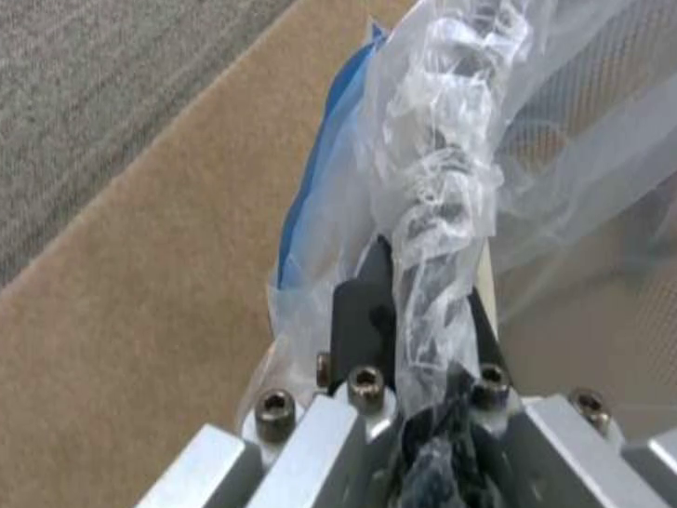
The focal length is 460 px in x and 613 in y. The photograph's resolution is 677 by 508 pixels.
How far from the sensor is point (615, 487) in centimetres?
6.8

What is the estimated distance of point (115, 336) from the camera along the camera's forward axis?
399 millimetres

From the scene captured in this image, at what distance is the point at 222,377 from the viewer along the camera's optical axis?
0.41 m

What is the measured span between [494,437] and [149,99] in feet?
1.60

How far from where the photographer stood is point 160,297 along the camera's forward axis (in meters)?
0.42

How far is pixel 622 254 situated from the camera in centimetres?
22.3

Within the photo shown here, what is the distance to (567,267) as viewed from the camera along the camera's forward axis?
0.24m

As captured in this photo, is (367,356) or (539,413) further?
(367,356)

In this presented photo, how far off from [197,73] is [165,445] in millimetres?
304

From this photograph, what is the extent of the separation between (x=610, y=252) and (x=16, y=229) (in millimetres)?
471

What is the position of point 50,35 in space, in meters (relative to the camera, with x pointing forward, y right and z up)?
(0.492, -0.303, 0.173)

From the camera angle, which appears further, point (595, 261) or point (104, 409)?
point (104, 409)

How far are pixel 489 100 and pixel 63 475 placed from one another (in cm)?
38.3

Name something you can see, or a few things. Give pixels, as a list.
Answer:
- crinkly clear bag (442, 190)

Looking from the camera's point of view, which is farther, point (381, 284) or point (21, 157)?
point (21, 157)

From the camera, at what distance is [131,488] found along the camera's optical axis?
36.0cm

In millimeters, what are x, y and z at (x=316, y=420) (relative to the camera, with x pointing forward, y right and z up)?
(85, -4, -24)

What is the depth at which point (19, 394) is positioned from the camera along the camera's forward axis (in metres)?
0.37
